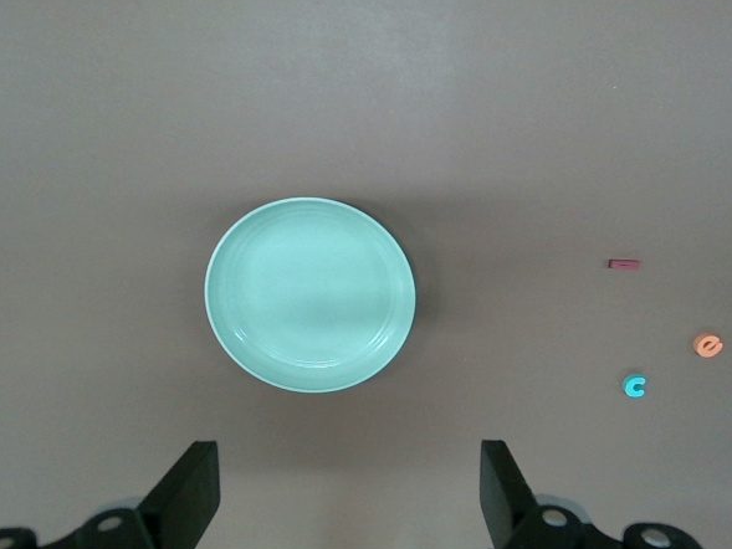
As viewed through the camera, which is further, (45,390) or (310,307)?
(45,390)

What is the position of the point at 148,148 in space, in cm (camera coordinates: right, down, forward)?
(-19.6, -11.4, 43.8)

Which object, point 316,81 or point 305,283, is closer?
point 316,81

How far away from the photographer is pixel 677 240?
18.30 inches

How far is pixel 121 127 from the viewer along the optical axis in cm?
43.2

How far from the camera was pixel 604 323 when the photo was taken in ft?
1.618

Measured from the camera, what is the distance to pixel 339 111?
42.8 centimetres

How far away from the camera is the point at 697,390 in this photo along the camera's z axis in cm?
52.0

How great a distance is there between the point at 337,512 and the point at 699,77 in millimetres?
587

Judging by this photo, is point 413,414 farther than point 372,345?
Yes

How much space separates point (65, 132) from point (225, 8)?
181 mm

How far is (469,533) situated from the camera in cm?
58.3

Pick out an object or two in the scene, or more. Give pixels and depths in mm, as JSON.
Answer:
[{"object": "green plate", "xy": [311, 294], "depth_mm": 477}]

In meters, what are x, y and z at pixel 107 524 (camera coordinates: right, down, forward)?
(-0.056, 0.055, 0.106)

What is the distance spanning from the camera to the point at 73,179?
446 mm

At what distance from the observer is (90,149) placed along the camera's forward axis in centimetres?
43.8

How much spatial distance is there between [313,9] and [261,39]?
2.00 inches

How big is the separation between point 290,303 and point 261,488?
23.7cm
